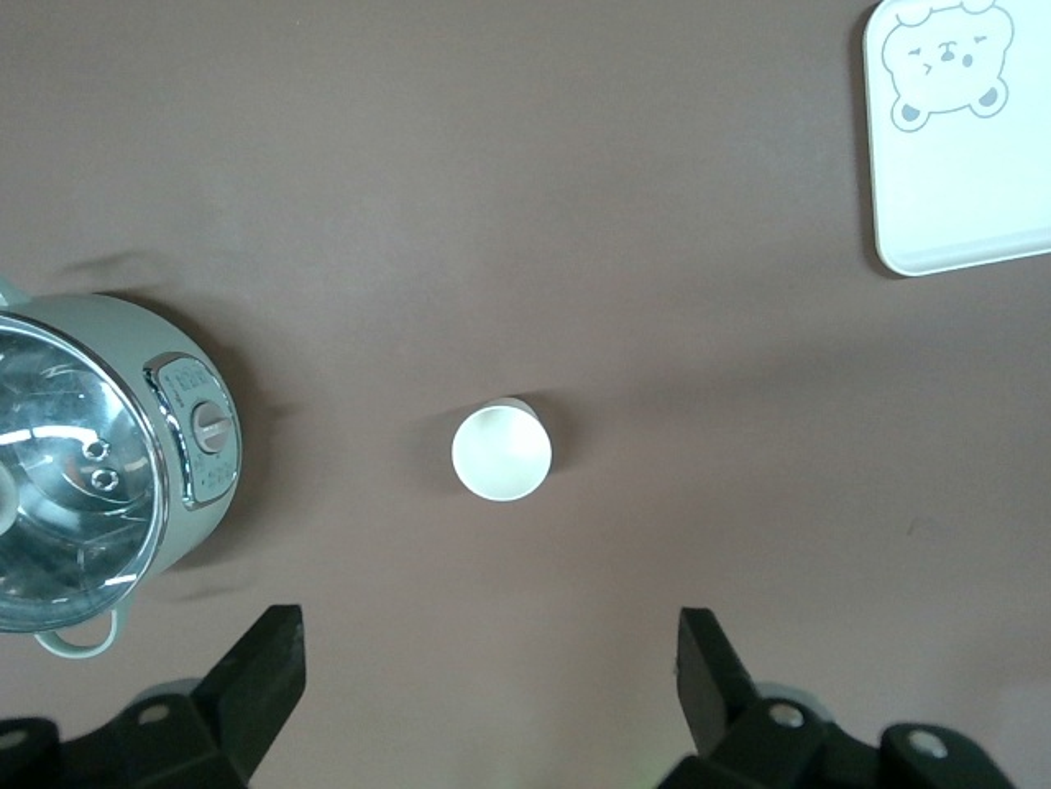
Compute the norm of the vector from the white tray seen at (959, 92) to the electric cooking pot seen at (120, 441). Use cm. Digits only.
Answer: 71.8
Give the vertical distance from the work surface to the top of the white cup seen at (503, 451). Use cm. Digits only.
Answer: 8.3
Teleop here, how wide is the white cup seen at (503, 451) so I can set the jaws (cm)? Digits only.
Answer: 7.6
